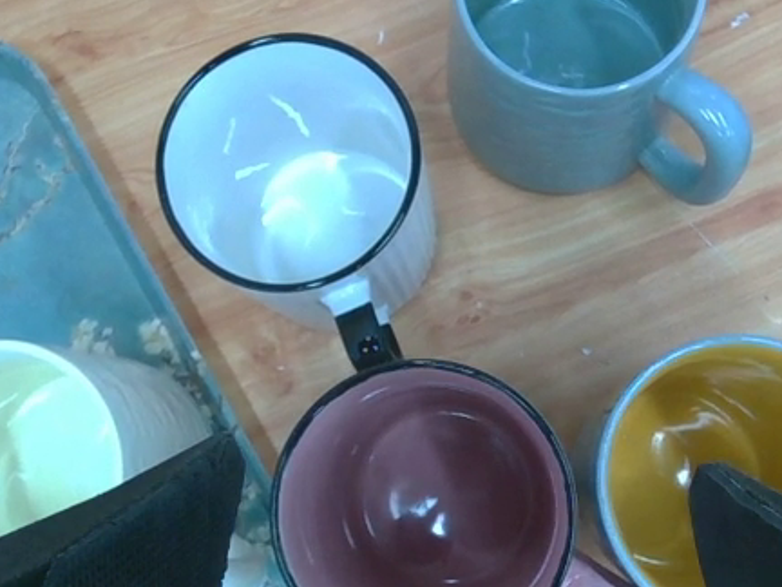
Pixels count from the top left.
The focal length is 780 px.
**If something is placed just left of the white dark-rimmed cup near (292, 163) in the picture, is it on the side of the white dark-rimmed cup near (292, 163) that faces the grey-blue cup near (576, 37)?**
no

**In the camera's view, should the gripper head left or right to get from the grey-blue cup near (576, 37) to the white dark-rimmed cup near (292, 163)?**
left

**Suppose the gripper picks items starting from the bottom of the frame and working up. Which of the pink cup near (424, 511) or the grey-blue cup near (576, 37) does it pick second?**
the grey-blue cup

